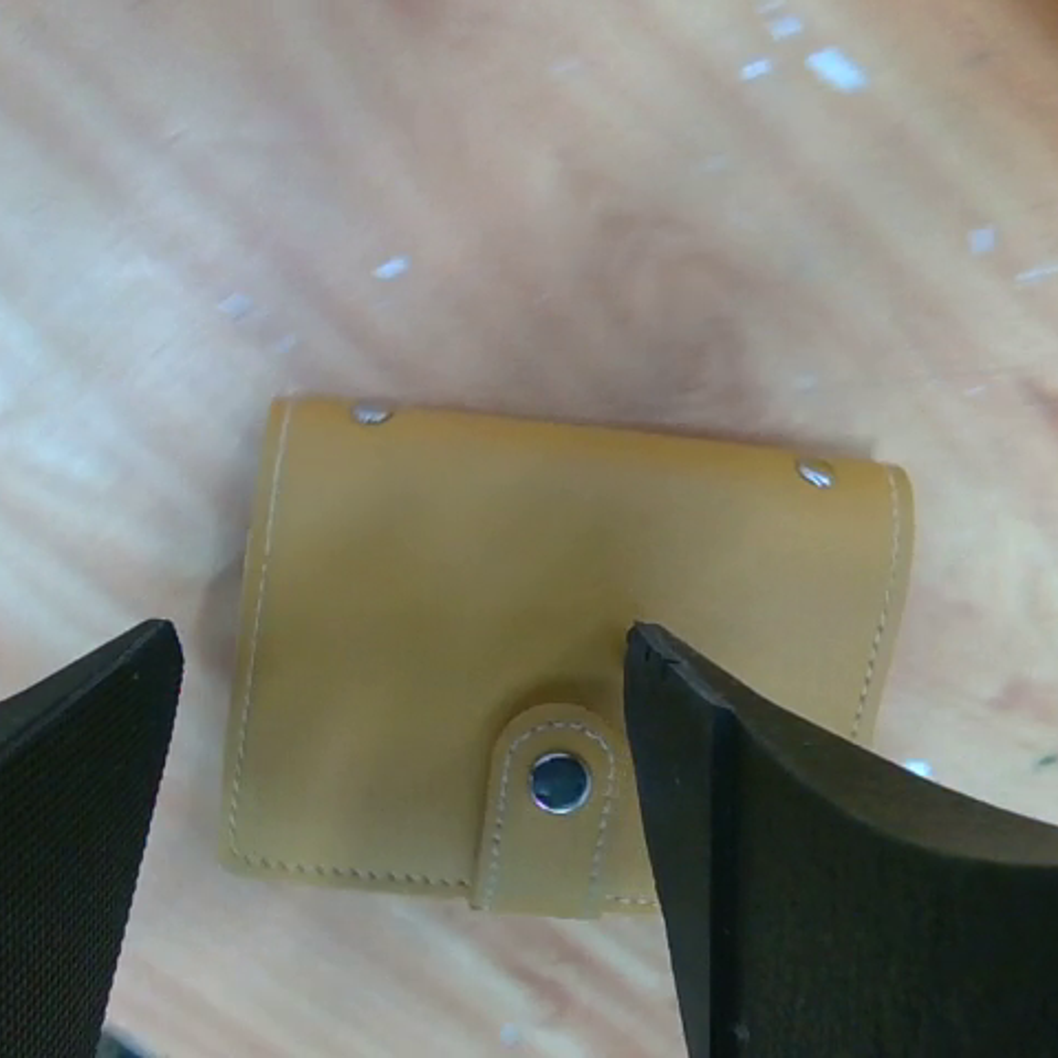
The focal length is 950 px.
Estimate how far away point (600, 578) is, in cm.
15.2
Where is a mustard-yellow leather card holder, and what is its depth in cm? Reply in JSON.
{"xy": [470, 541], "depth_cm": 15.0}
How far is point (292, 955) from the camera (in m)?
0.177
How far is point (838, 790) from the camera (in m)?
0.082
